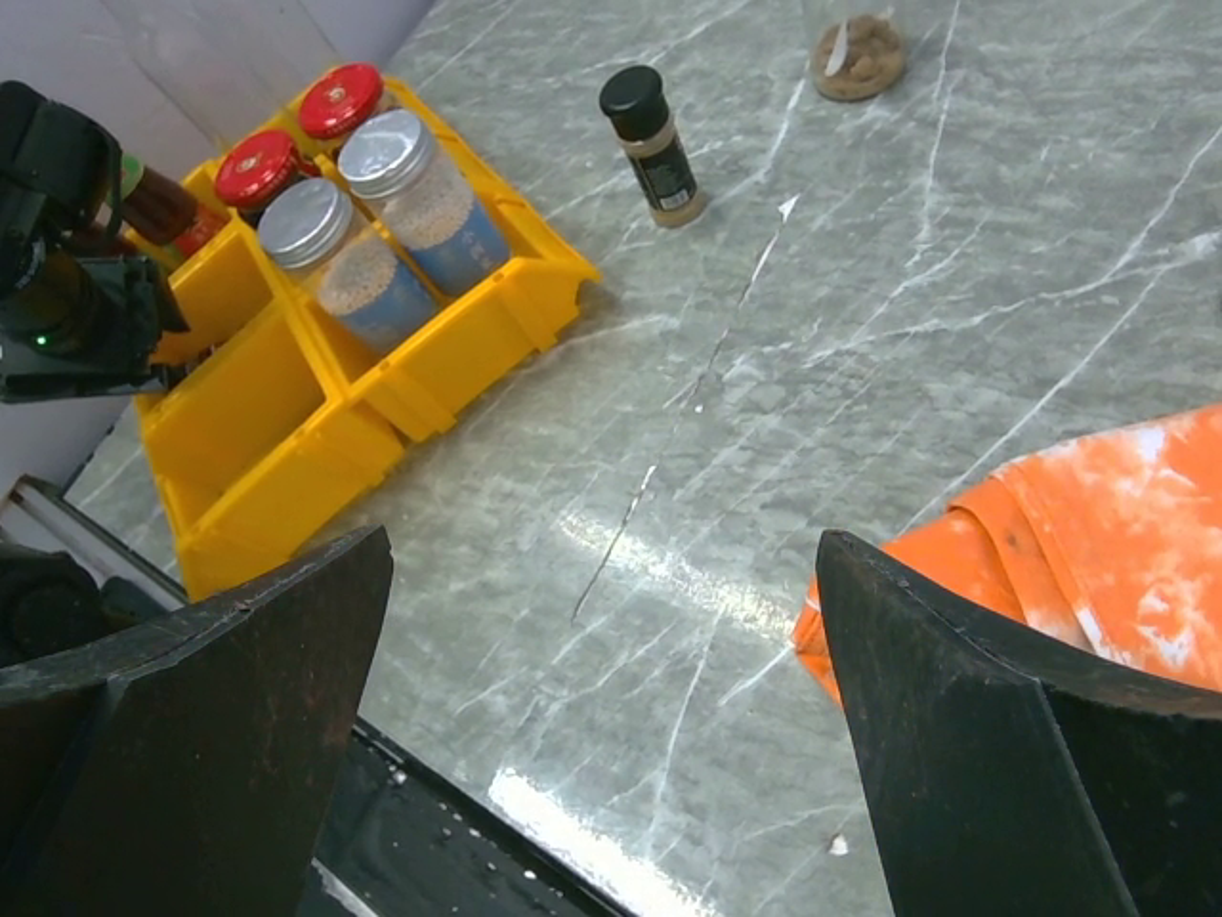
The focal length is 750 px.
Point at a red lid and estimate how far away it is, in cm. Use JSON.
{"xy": [346, 96], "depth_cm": 50.3}
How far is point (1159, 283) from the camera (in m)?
0.396
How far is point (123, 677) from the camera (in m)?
0.075
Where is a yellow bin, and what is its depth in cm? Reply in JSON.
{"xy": [333, 438], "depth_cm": 45.7}
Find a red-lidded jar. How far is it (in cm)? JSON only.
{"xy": [264, 163], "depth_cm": 50.3}
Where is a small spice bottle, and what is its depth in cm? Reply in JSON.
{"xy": [634, 104], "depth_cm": 45.0}
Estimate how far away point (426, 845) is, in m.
0.397
